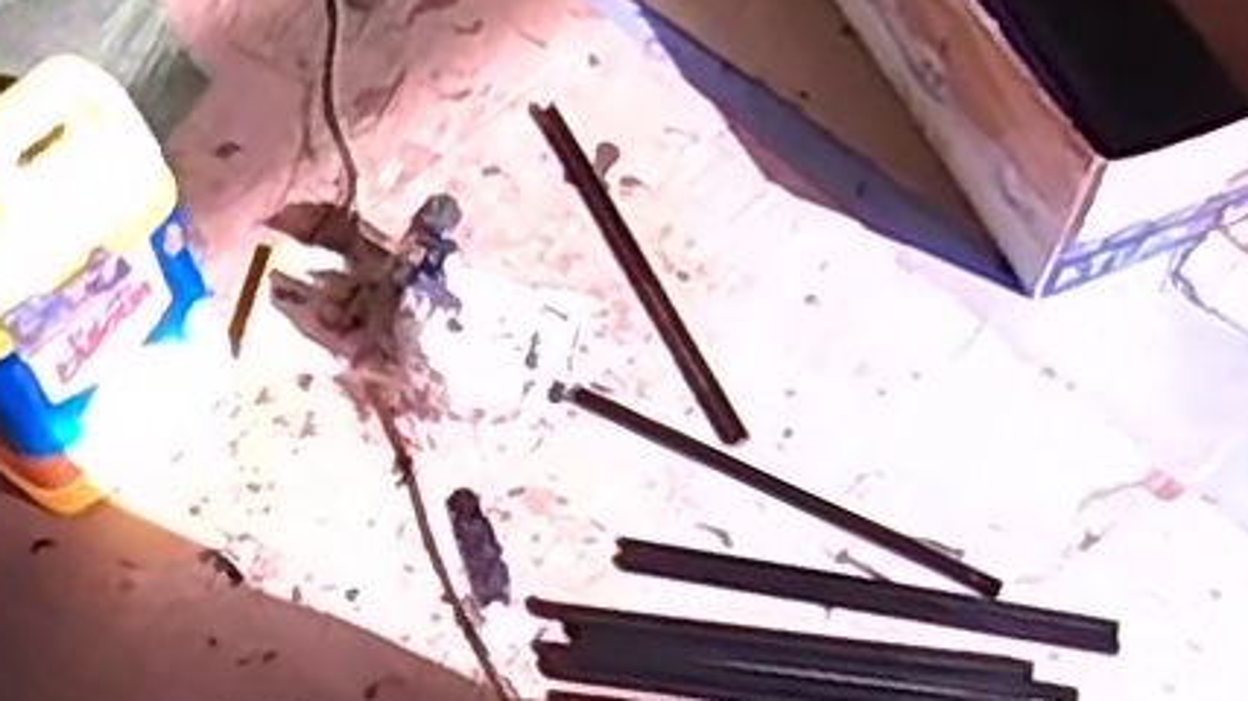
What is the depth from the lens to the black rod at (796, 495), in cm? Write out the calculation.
Edge pixels: (564, 386), (1002, 594)
Real size across the line of sight ~ 28.1 cm
Size in the image = sqrt((1002 - 564)**2 + (594 - 386)**2) = 485 px
Focal length ~ 1680 px
Distance from the camera = focal length * real size / size in the image = 1680 * 28.1 / 485 = 97.3 cm
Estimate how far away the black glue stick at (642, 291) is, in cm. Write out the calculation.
Edge pixels: (540, 102), (742, 445)
Real size across the line of sight ~ 24.7 cm
Size in the image = sqrt((742 - 540)**2 + (445 - 102)**2) = 398 px
Distance from the camera = focal length * real size / size in the image = 1680 * 24.7 / 398 = 104.3 cm
